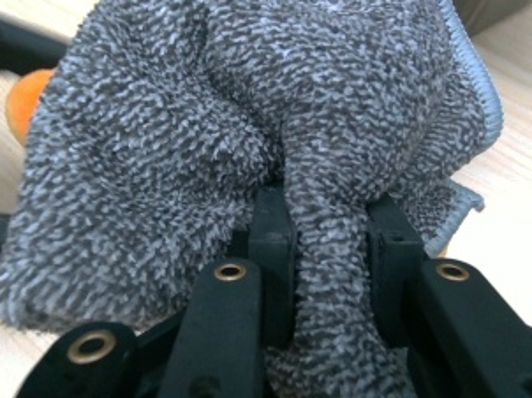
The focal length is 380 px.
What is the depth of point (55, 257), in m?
0.077
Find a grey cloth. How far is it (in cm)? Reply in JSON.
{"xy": [240, 81], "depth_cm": 8.8}
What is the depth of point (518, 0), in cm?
23.9
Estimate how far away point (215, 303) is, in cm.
6.0
